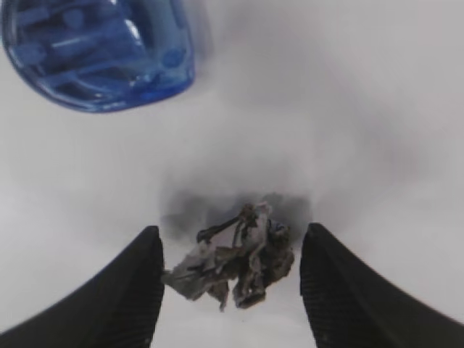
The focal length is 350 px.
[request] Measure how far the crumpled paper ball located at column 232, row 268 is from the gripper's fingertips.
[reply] ~0.6 in
